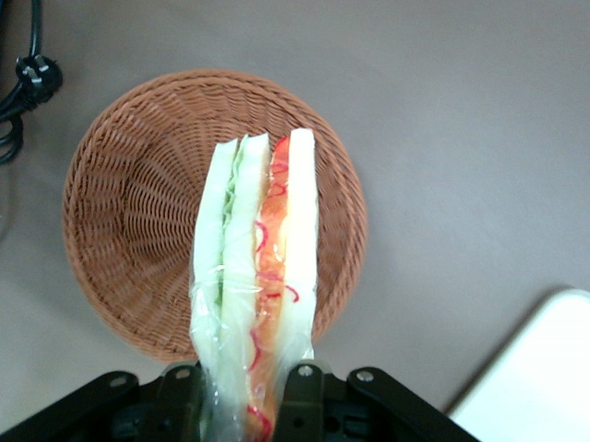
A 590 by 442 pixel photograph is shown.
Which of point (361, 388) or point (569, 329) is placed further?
point (569, 329)

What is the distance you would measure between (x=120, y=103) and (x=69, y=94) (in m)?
0.10

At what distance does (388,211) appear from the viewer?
380mm

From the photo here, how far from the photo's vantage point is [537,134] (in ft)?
1.18

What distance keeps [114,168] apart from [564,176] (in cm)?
45.8

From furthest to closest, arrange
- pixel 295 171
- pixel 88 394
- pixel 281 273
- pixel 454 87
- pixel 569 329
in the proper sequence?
pixel 569 329 → pixel 454 87 → pixel 295 171 → pixel 281 273 → pixel 88 394

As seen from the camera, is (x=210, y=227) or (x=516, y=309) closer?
(x=210, y=227)

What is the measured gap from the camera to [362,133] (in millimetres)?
369

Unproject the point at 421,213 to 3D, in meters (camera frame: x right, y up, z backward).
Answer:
(0.132, 0.013, -0.378)

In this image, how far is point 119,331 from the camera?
360 mm

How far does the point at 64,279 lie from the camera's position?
1.355 ft

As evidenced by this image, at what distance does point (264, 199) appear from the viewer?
150mm

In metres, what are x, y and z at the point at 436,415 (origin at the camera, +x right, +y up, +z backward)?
(0.037, -0.050, -0.094)

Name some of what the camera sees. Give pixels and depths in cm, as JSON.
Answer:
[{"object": "basket", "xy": [130, 231], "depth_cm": 38.6}, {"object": "wrapped wedge", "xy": [259, 277], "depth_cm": 12.9}]

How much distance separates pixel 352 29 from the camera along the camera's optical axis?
35.5cm

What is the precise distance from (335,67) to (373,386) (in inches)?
13.01

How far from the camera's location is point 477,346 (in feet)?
1.30

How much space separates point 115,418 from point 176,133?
31.2cm
